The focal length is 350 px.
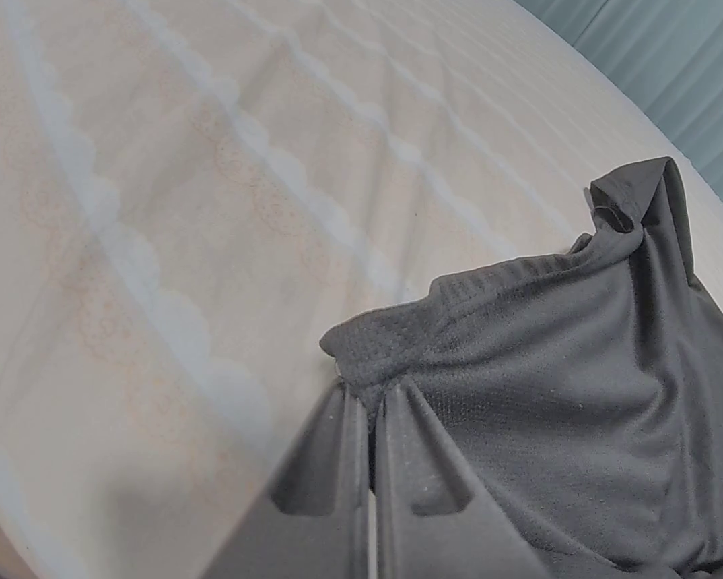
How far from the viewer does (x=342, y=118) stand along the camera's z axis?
0.18 metres

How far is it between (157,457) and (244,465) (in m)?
0.03

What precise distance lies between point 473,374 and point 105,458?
0.12 m

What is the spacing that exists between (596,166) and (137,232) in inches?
16.12

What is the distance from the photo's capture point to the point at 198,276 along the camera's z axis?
0.383 ft

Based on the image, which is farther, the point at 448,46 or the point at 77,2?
the point at 448,46

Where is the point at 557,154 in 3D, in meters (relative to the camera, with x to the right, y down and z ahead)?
(0.185, -0.119, 0.281)

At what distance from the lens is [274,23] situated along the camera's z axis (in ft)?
0.65

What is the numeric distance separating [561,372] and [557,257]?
6.6 centimetres

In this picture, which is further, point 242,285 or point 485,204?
point 485,204

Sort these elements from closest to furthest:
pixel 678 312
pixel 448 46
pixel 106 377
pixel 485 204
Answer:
pixel 106 377 → pixel 485 204 → pixel 678 312 → pixel 448 46

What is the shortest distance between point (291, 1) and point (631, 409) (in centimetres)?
37.6

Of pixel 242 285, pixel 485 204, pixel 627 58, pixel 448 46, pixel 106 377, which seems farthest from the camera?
pixel 627 58

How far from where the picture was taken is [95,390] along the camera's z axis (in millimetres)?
91

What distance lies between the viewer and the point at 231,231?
0.420ft

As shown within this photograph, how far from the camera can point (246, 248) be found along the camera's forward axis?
0.13 metres

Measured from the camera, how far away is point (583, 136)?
0.35 m

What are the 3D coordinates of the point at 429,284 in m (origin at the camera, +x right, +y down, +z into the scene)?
(0.030, -0.002, 0.156)

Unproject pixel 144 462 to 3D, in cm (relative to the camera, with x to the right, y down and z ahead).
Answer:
(-6.1, 5.3, 9.0)

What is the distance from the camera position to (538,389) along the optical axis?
0.14 meters

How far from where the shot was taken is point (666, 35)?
2.656ft

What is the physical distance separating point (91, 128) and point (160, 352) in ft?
0.33

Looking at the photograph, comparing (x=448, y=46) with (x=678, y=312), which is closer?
(x=678, y=312)
